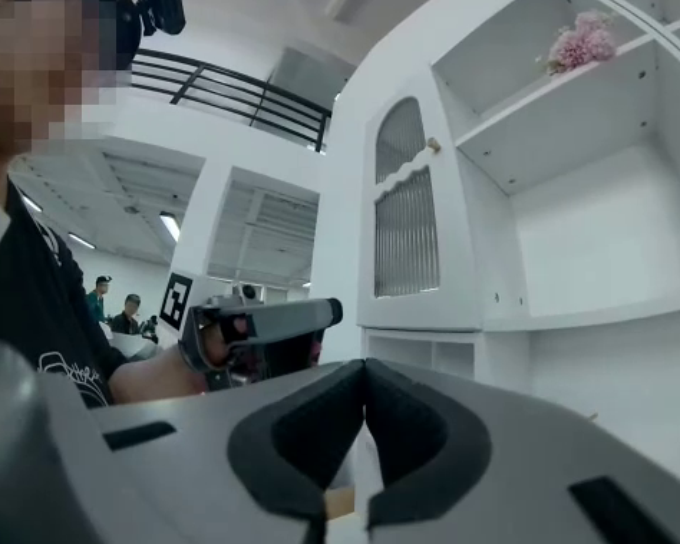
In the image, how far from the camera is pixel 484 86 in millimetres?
399

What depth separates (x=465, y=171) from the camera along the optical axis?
0.31 meters

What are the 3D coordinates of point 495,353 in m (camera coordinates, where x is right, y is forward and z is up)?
(0.220, 0.257, -0.123)

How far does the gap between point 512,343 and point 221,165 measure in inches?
76.19

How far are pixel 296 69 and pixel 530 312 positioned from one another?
422.9cm

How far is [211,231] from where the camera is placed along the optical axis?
1.39m

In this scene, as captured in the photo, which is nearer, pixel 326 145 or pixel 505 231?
pixel 505 231

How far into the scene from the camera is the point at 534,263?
0.36 meters

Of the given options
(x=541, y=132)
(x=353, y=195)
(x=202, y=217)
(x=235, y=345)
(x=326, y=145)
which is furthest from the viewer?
(x=326, y=145)

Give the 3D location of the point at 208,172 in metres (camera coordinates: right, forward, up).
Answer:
(-1.001, 1.422, 0.718)

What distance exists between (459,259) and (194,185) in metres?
2.89

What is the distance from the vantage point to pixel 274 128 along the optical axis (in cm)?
202.2

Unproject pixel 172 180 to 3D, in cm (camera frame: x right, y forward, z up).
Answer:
(-199.3, 212.0, 102.7)

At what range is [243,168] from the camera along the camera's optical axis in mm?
1565

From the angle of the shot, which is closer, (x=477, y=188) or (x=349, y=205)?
(x=477, y=188)

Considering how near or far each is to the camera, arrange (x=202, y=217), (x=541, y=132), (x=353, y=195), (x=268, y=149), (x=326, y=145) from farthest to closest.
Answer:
(x=326, y=145) > (x=268, y=149) > (x=202, y=217) > (x=353, y=195) > (x=541, y=132)

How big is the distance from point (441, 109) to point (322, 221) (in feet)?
4.44

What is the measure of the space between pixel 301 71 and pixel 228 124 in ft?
7.59

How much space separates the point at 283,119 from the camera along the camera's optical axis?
6.791 ft

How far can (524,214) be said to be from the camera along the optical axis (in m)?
0.38

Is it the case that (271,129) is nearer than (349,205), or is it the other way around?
(349,205)

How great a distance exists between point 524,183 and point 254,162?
5.944 feet

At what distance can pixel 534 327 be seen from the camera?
0.629 feet
